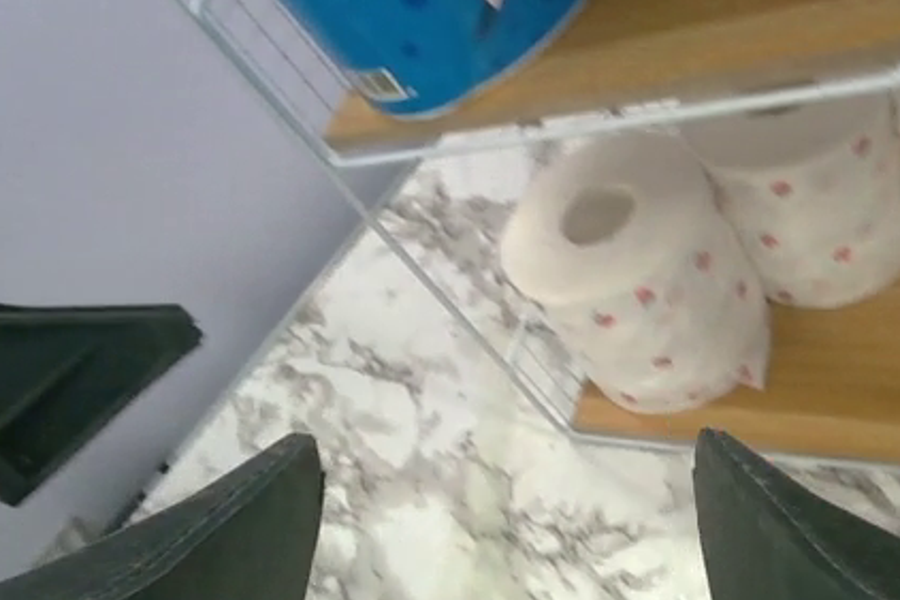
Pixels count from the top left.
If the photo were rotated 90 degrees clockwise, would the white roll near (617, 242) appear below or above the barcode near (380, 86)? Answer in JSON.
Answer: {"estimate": "below"}
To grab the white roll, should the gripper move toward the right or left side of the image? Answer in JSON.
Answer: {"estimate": "right"}
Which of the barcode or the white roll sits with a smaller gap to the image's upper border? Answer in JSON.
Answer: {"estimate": "the barcode"}
